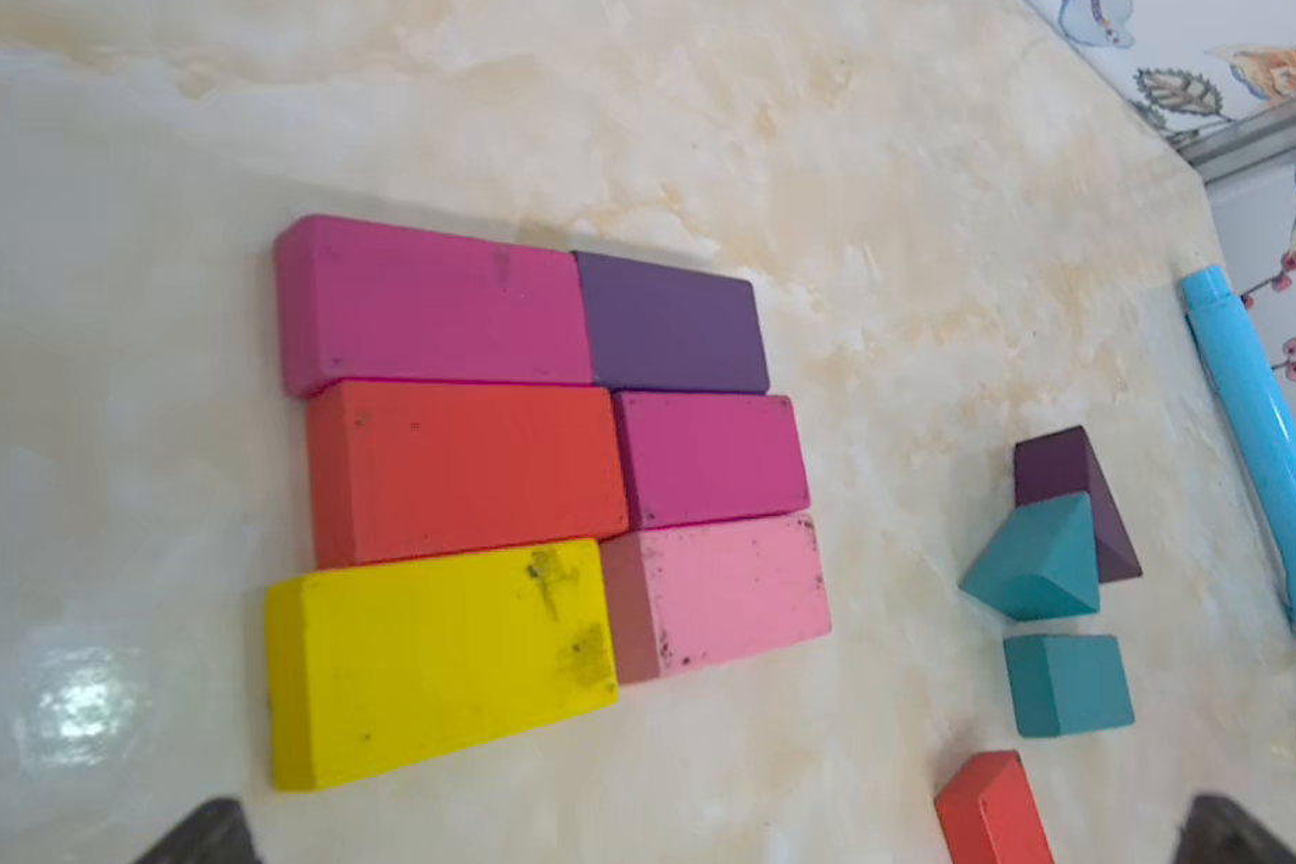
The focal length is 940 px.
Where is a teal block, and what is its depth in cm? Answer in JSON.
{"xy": [1036, 568], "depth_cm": 29.6}
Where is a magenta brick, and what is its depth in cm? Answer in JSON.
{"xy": [393, 299], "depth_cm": 17.2}
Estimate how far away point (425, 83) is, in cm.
21.1
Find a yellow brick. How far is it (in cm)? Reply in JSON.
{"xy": [421, 654], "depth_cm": 15.6}
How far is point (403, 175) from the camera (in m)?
0.199
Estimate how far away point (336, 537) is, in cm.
15.7
